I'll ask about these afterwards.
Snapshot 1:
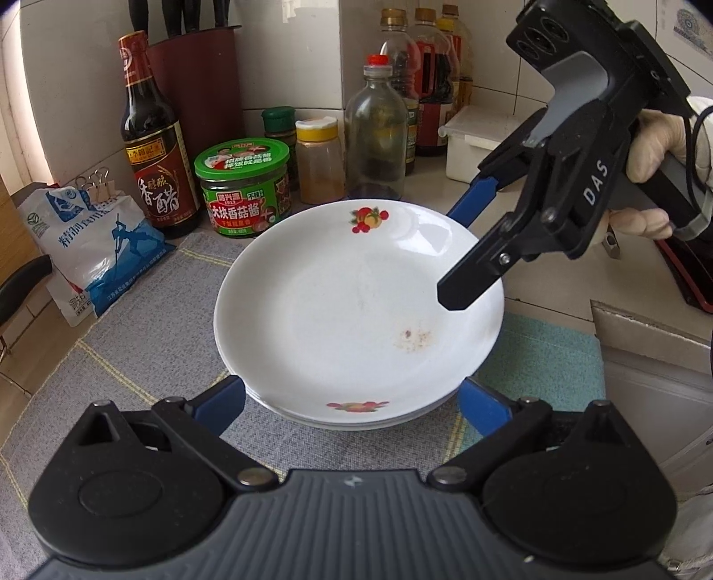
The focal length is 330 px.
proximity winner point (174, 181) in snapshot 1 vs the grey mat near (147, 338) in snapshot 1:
The grey mat near (147, 338) in snapshot 1.
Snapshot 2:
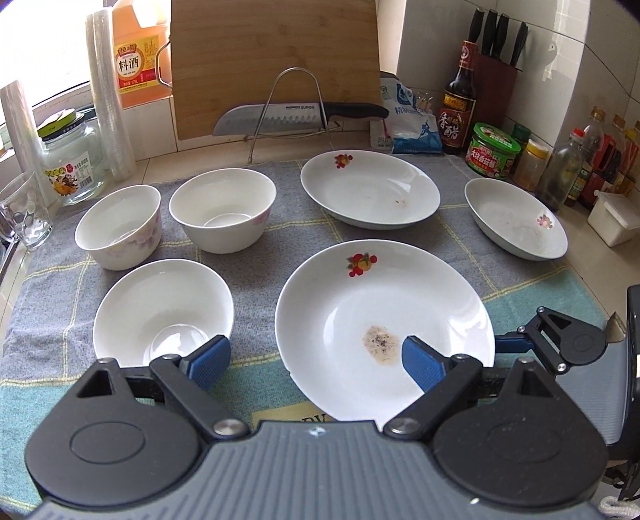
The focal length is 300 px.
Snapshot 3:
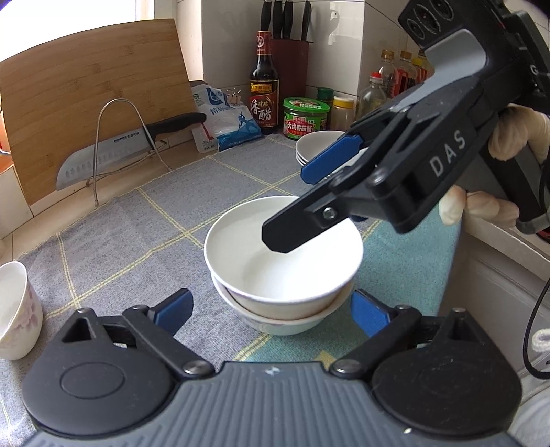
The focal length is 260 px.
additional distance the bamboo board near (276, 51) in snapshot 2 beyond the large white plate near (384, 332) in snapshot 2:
13.1 cm.
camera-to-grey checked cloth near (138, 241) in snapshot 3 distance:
28.2 cm.
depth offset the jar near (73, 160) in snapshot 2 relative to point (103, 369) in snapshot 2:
24.1 cm.
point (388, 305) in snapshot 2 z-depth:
26.8 cm.
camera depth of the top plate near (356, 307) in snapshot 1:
23.7 cm.
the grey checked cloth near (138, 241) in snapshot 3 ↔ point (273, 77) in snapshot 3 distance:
43.9 cm.
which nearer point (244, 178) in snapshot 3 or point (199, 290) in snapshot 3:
Point (199, 290) in snapshot 3.
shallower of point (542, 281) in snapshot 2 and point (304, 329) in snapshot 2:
Point (304, 329) in snapshot 2.
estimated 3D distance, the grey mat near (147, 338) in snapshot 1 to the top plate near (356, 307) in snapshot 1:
17.7 cm.
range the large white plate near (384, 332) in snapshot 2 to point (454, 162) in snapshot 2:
42.4 cm.
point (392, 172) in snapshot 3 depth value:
6.3 cm.
